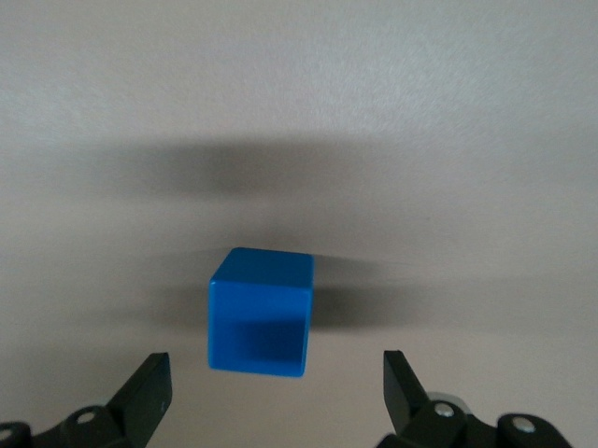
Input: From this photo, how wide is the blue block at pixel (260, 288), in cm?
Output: I'd estimate 5.2 cm.
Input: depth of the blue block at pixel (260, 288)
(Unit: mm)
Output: 179 mm or so.
